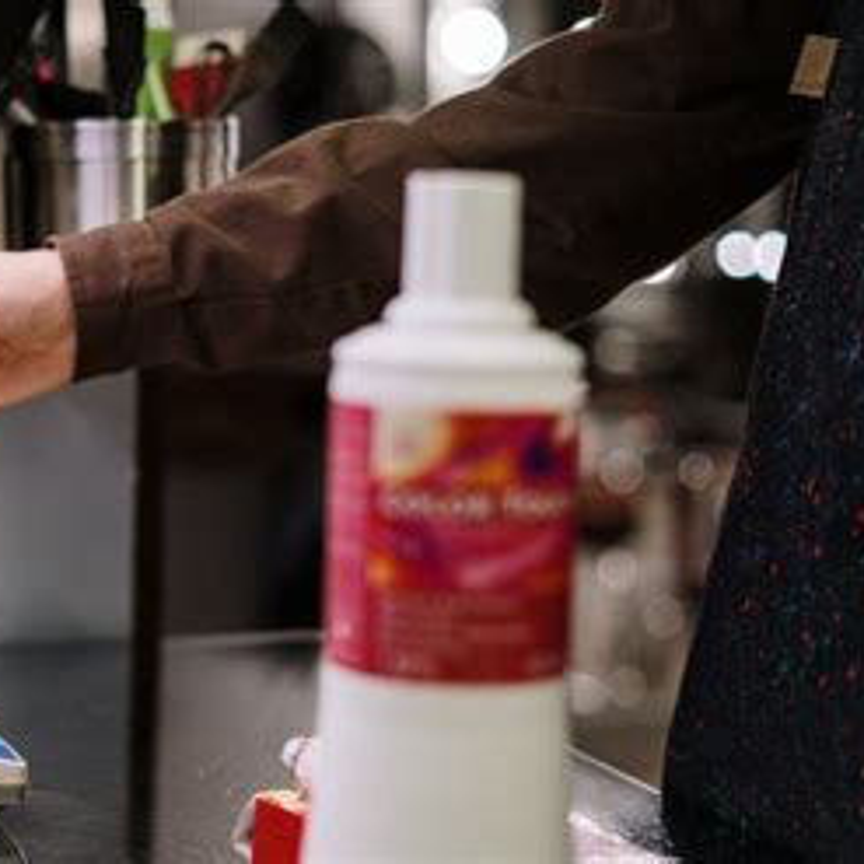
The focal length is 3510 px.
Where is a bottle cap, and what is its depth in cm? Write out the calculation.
Pixel: (463, 236)
Endpoints: (456, 299), (470, 173)
Apparent size = √((470 - 456)² + (299 - 173)²) = 127 px
Actual size ≈ 4.5 cm
Depth = focal length · actual size / apparent size = 3510 · 4.5 / 127 = 124.4 cm
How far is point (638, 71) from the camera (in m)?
1.70
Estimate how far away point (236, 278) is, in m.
1.67
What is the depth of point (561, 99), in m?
1.69
